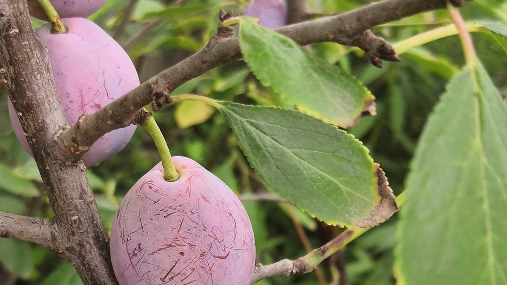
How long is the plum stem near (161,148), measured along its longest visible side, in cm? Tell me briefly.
It measures roughly 1.9 cm.
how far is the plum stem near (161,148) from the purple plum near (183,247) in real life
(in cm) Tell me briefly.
About 2.9 cm apart.
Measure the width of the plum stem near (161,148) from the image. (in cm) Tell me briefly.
The plum stem near (161,148): about 0.3 cm.
